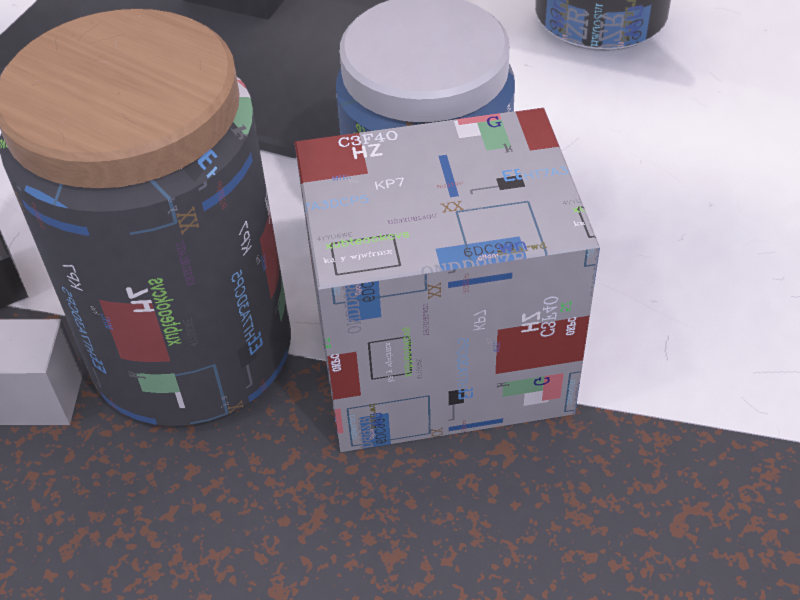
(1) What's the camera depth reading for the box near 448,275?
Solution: roughly 36.7cm
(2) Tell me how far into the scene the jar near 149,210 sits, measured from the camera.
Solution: roughly 35.1cm
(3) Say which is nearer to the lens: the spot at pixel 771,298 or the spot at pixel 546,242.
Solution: the spot at pixel 546,242
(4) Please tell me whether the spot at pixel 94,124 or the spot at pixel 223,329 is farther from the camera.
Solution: the spot at pixel 223,329
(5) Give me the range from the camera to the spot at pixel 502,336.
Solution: roughly 39.7cm
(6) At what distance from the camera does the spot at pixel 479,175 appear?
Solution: roughly 39.3cm
